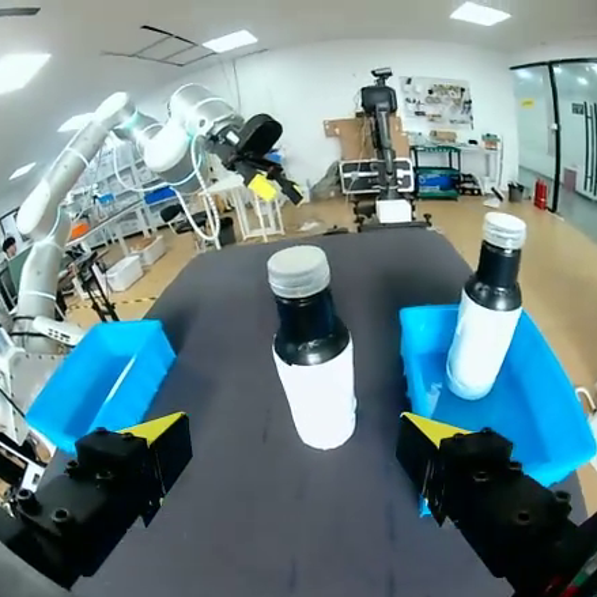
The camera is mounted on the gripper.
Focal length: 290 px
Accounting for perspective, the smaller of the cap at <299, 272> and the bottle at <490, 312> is the cap.
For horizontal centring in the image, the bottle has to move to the left.
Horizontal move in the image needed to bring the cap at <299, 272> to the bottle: right.
